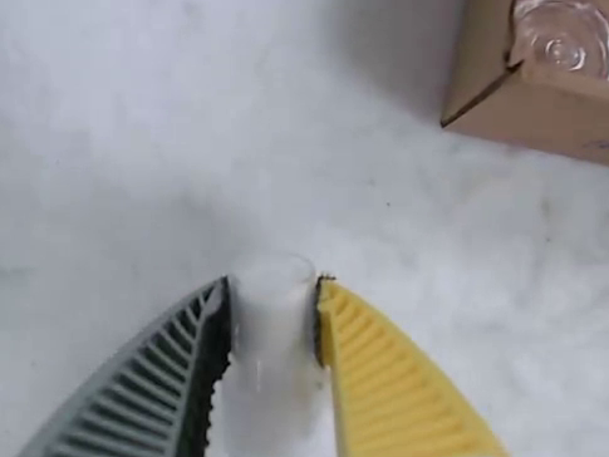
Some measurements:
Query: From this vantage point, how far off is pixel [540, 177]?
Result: The range from the camera to pixel [540, 177] is 163 millimetres.
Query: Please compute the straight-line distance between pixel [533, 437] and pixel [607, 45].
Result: Pixel [533, 437] and pixel [607, 45] are 109 millimetres apart.
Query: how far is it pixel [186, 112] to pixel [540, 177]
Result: Measured point to point, pixel [186, 112] and pixel [540, 177] are 105 millimetres apart.
